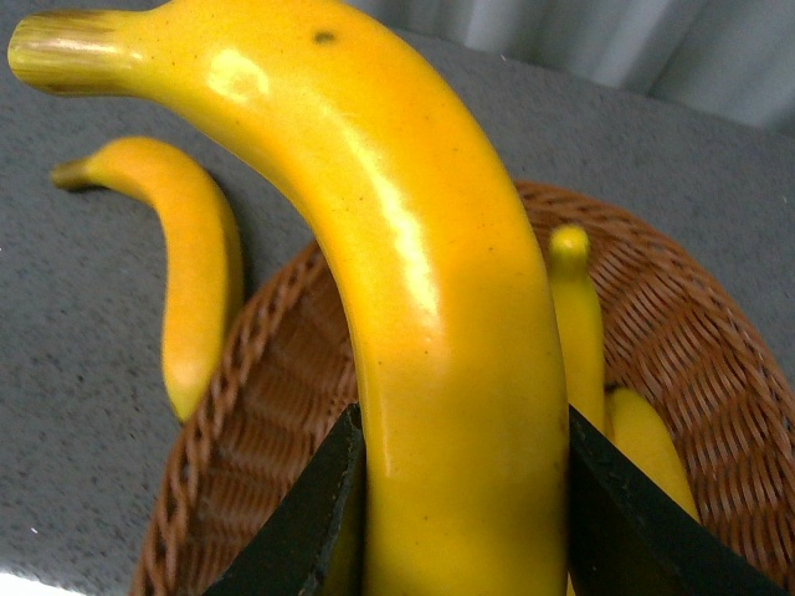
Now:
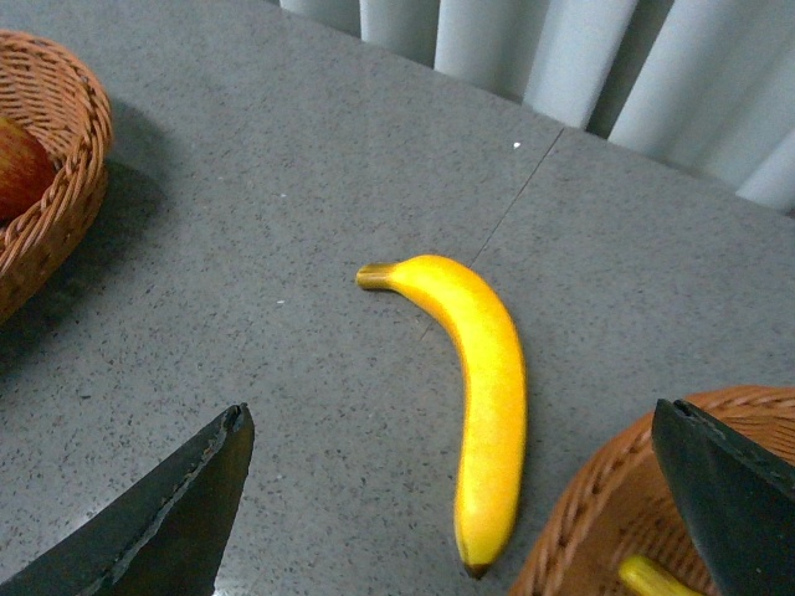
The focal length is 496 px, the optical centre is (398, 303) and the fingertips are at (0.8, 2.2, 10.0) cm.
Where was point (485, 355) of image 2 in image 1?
[180, 219]
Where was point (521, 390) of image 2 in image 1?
[219, 243]
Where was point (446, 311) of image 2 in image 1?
[145, 189]
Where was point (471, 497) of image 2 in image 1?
[172, 356]
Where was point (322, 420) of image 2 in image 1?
[26, 330]
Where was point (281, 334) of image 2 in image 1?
out of view
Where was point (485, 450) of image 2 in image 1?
[185, 309]
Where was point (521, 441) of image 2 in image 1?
[222, 293]
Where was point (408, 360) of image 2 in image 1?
[124, 252]
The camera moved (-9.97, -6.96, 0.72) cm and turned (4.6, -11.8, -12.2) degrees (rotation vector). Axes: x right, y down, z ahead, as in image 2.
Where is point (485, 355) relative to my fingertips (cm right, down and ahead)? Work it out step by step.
Match in image 1: (180, 219)
Lens distortion: small
Corrected for the turn = (180, 219) rotated by (-4.6, 11.8, 12.2) degrees = (311, 233)
Disparity in x = 311 - 485 = -174 px
Pixels from centre = 311 - 398 = -87 px
Depth = (focal length * move right - pixels from centre * move ahead) / disparity = (496 * (-9.97) - (-87) * 0.72) / (-174) = (-4945.12 - (-62.64)) / (-174) = -4882.48 / (-174) = 28.1 cm
Right of the camera = (x - centre x) * depth / focal length = (485 - 398) * 28.1 / 496 = 4.9 cm
Down from the camera = (y - centre y) * depth / focal length = (355 - 303) * 28.1 / 496 = 2.9 cm
From the fingertips = (right, down, depth) - fingertips = (4.9, 2.9, 28.1) - (0.8, 2.2, 10.0) = (4.1, 0.7, 18.1) cm
If I closed now, would that point be between the fingertips? no
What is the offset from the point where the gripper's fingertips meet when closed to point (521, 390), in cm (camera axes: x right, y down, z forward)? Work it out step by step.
Match in image 1: (219, 243)
Lens distortion: small
Corrected for the turn = (219, 243) rotated by (-4.6, 11.8, 12.2) degrees = (340, 261)
Disparity in x = 340 - 521 = -181 px
Pixels from centre = 340 - 398 = -58 px
Depth = (focal length * move right - pixels from centre * move ahead) / disparity = (496 * (-9.97) - (-58) * 0.72) / (-181) = (-4945.12 - (-41.76)) / (-181) = -4903.36 / (-181) = 27.1 cm
Right of the camera = (x - centre x) * depth / focal length = (521 - 398) * 27.1 / 496 = 6.7 cm
Down from the camera = (y - centre y) * depth / focal length = (390 - 303) * 27.1 / 496 = 4.8 cm
From the fingertips = (right, down, depth) - fingertips = (6.7, 4.8, 27.1) - (0.8, 2.2, 10.0) = (5.9, 2.6, 17.1) cm
If I closed now, would that point be between the fingertips? no
